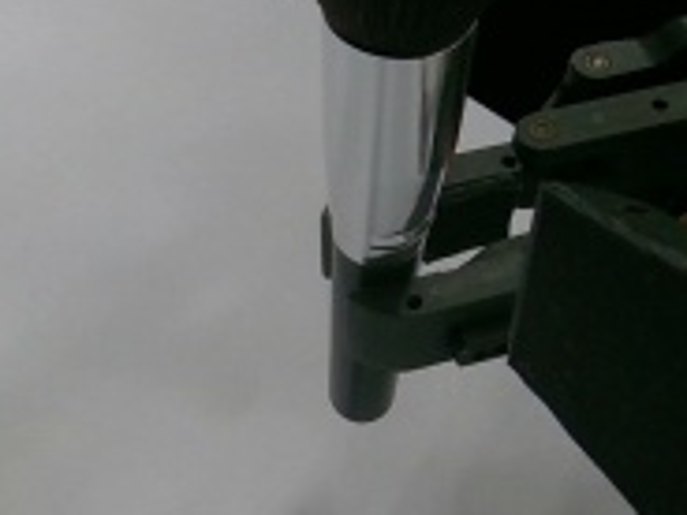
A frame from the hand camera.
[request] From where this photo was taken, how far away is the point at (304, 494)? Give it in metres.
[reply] I'd estimate 0.248 m.
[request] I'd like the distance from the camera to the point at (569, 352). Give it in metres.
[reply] I'd estimate 0.104 m.
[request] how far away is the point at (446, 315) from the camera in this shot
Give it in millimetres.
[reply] 152 mm from the camera.
